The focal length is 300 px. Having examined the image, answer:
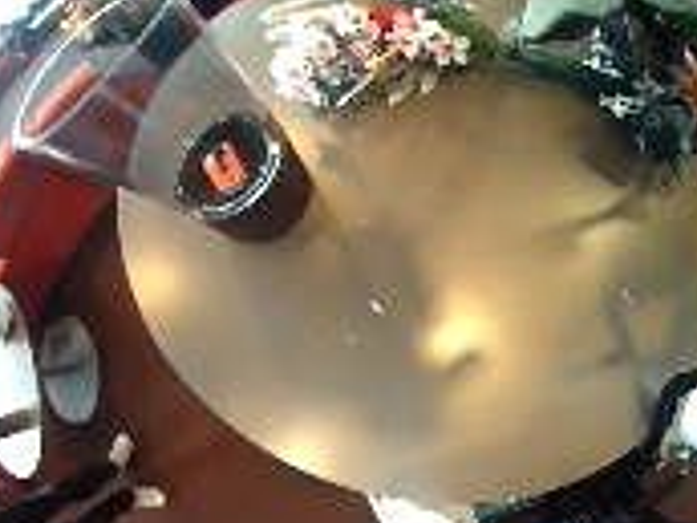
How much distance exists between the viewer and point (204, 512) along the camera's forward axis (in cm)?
99.4

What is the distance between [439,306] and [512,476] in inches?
8.45

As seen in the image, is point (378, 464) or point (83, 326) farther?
point (83, 326)

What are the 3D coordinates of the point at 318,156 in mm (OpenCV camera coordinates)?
(-33, -124, 370)

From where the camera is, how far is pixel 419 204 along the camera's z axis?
1.117 feet

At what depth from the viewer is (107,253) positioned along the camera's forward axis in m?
1.379

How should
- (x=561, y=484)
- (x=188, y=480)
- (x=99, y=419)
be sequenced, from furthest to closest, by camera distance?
(x=99, y=419) > (x=188, y=480) > (x=561, y=484)

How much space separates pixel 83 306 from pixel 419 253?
1.819 meters

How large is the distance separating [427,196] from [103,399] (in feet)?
5.806

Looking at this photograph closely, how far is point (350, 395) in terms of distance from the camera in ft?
0.991

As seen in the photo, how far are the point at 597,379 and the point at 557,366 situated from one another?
59 millimetres

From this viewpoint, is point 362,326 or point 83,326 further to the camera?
point 83,326

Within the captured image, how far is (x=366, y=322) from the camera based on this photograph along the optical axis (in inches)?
12.52

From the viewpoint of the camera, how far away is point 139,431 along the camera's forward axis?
1139mm

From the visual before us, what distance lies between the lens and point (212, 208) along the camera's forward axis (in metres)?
0.256

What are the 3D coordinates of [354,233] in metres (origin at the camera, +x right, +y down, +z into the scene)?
(0.006, -0.031, 0.342)

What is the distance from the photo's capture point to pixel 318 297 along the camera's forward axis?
1.086 ft

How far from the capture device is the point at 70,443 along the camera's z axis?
1.192 meters

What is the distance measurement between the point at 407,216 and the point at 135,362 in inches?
57.69

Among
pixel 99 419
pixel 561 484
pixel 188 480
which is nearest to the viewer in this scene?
pixel 561 484

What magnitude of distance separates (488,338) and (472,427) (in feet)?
0.324

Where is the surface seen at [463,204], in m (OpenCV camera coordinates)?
(0.121, -0.067, 0.335)
